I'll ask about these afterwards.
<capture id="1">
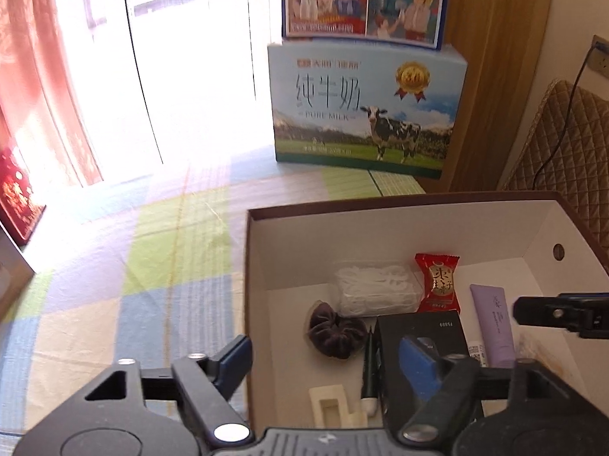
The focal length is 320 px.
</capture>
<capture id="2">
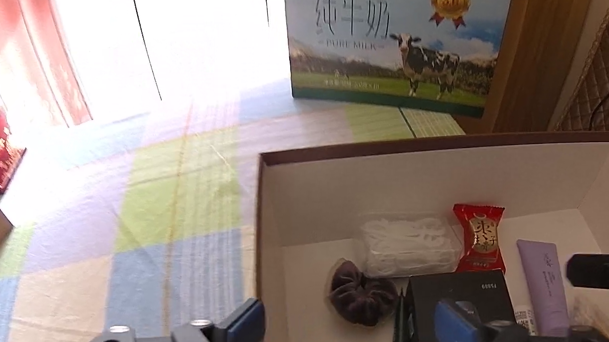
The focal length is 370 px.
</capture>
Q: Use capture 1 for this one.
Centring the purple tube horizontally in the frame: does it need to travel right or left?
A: left
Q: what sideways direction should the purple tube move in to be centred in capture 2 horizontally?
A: left
